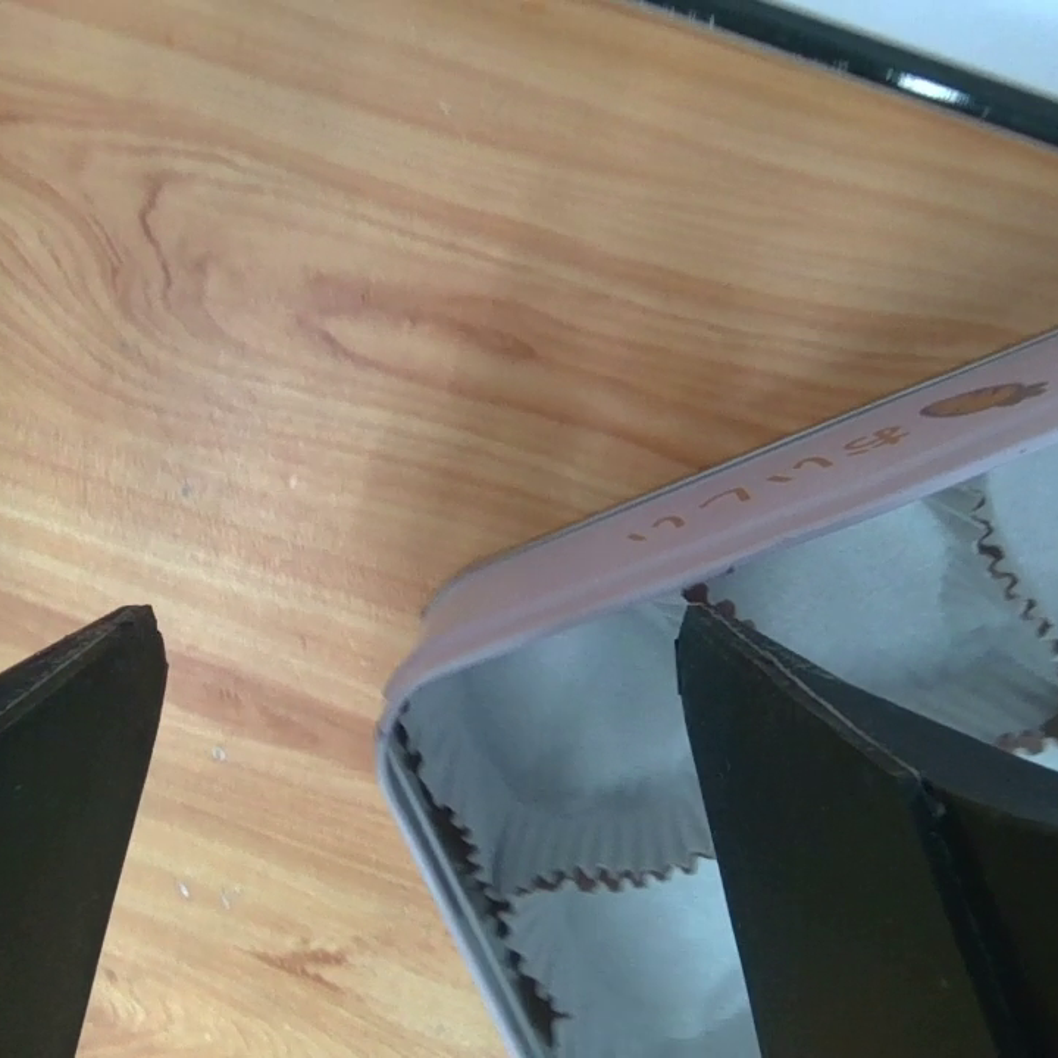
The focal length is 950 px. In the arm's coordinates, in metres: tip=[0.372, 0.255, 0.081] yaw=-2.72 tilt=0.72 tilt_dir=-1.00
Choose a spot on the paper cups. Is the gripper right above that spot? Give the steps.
Paper cups: pixel (575, 772)
Where the gripper would land: (458, 554)
Gap right in the picture: about 0.026 m
Gap up in the picture: about -0.042 m
Picture right, in the arm's axes = (cos(yaw), sin(yaw)) = (cos(-2.72), sin(-2.72)) = (-0.912, -0.409)
Picture up, in the arm's axes = (-sin(yaw), cos(yaw)) = (0.409, -0.912)
Move = gap right * picture right + gap up * picture up = 0.026 * (-0.912, -0.409) + (-0.042) * (0.409, -0.912) = (-0.041, 0.028) m
Target = tip + move = (0.372, 0.255) + (-0.041, 0.028) = (0.331, 0.283) m
Length of the move = sqrt((-0.041)^2 + 0.028^2) = 0.050 m
Lined up (within 0.02 m)? 0.050 >= 0.02, so no
